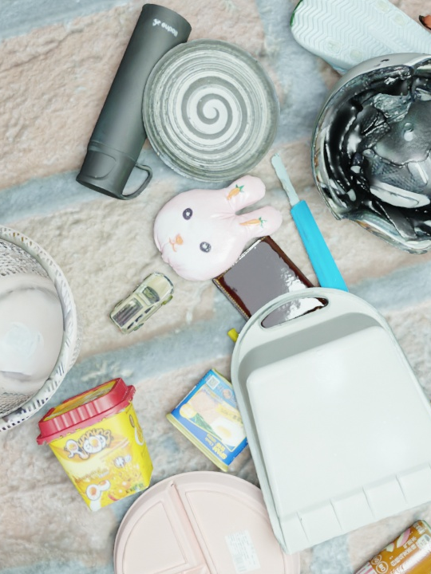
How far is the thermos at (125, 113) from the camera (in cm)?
94.5
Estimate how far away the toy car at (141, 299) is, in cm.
93.0
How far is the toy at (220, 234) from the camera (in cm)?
92.7
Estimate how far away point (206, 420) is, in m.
0.877
